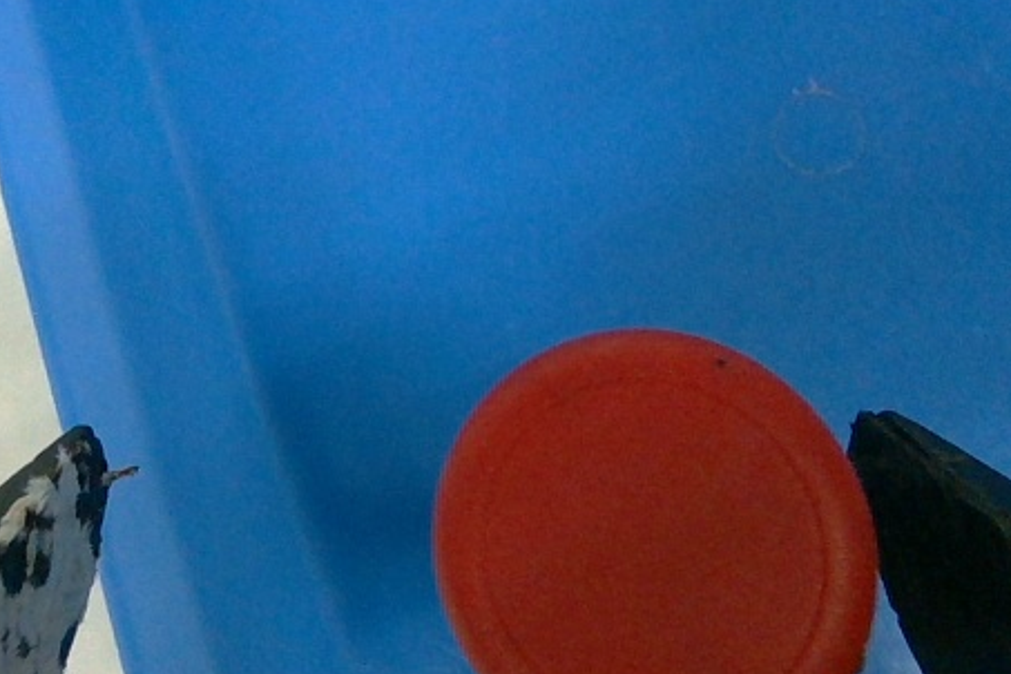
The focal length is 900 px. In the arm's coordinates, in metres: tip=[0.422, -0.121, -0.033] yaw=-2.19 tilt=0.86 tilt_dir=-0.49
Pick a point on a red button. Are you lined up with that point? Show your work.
Red button: at (657, 543)
Spot straight below the gripper: (480, 456)
Gap right in the picture ≈ 0.016 m
Gap up in the picture ≈ -0.009 m
Picture right, in the arm's axes = (cos(yaw), sin(yaw)) = (cos(-2.19), sin(-2.19)) = (-0.580, -0.814)
Picture up, in the arm's axes = (-sin(yaw), cos(yaw)) = (0.814, -0.580)
Move = gap right × picture right + gap up × picture up = 0.016 × (-0.580, -0.814) + (-0.009) × (0.814, -0.580) = (-0.017, -0.008) m
Target = tip + move = (0.422, -0.121) + (-0.017, -0.008) = (0.405, -0.129) m
Distance to move = √((-0.017)² + (-0.008)²) = 0.019 m
Lined up (within 0.02 m)? 0.019 < 0.02, so yes
